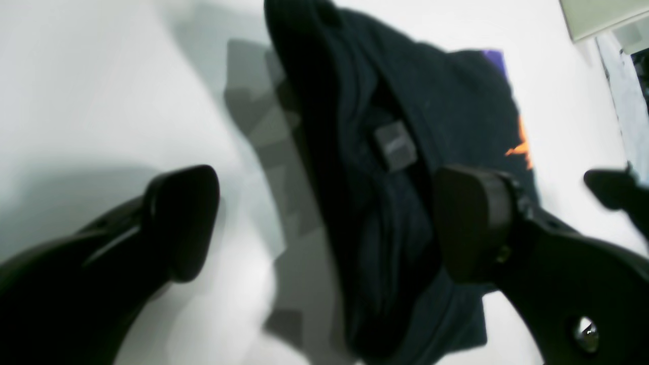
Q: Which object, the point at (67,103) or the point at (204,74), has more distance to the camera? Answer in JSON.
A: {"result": "point at (204,74)"}
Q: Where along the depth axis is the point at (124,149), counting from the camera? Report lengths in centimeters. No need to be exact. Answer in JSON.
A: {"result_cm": 13}
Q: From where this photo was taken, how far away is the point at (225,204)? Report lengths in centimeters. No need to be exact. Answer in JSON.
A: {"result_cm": 15}
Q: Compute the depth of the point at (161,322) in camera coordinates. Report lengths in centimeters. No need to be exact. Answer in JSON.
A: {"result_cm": 12}
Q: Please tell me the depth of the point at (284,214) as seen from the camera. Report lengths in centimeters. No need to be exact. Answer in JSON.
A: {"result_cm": 16}
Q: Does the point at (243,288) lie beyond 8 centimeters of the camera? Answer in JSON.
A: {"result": true}
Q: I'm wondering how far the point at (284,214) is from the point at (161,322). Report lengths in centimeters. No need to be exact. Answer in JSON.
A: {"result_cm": 8}
